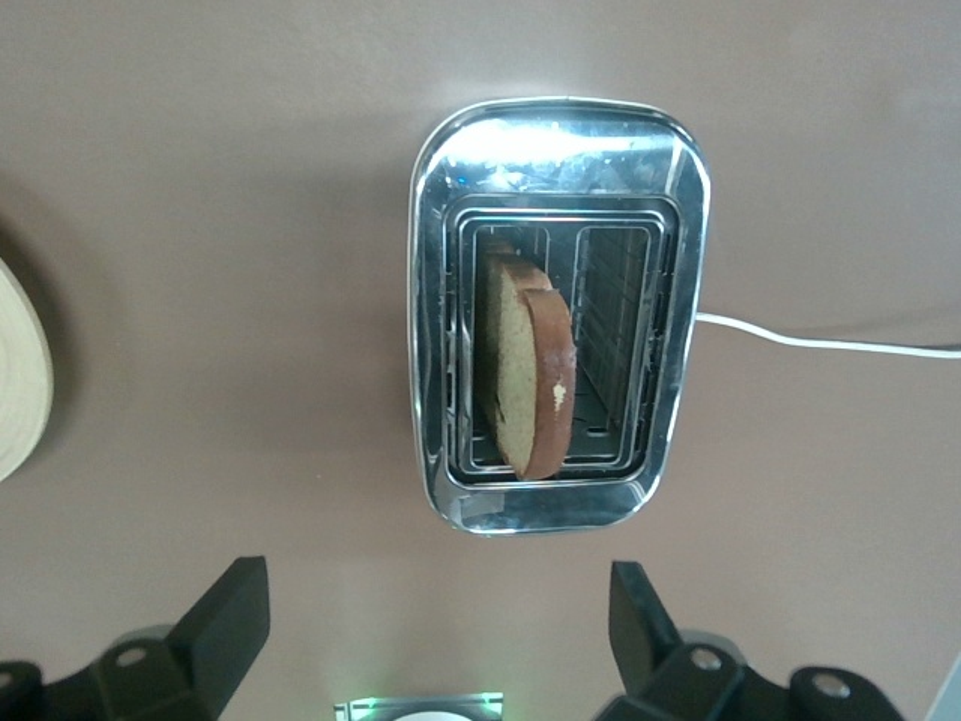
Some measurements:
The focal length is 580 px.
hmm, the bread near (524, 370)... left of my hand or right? right
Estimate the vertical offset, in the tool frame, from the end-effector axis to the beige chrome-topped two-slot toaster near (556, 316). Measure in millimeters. 69 mm up
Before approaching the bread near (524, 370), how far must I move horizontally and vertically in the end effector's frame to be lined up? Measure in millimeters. 31 mm right, 43 mm up
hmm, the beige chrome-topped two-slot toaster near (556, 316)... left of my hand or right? right
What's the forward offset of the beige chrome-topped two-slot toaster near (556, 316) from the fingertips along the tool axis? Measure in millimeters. 105 mm
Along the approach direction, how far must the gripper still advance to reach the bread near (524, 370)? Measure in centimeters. 11.6 cm
